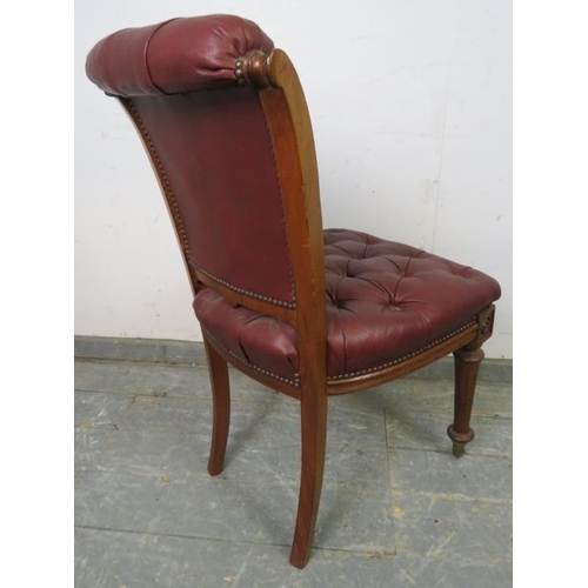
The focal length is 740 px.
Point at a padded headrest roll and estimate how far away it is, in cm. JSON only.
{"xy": [173, 54], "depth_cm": 108.2}
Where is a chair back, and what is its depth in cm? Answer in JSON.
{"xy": [207, 147], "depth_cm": 126.6}
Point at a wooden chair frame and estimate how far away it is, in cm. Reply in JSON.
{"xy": [309, 296], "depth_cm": 126.9}
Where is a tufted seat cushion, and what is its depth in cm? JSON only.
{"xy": [359, 309], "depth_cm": 141.9}
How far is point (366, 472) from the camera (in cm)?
181.2
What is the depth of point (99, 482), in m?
1.79
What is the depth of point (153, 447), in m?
1.93
